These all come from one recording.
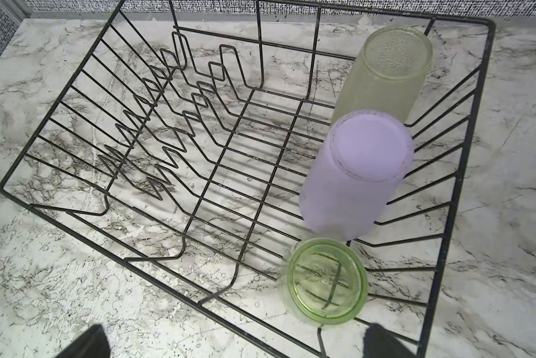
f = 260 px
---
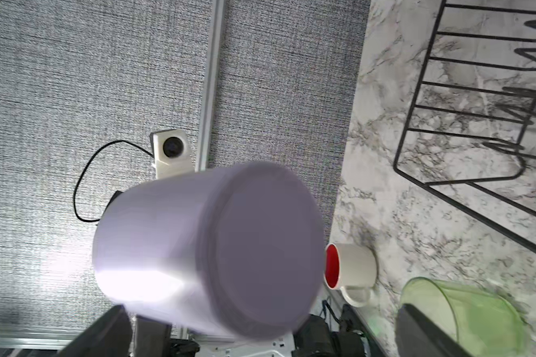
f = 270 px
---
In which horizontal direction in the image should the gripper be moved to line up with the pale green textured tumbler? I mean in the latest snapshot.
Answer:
right
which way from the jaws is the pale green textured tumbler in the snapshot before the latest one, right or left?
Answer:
right
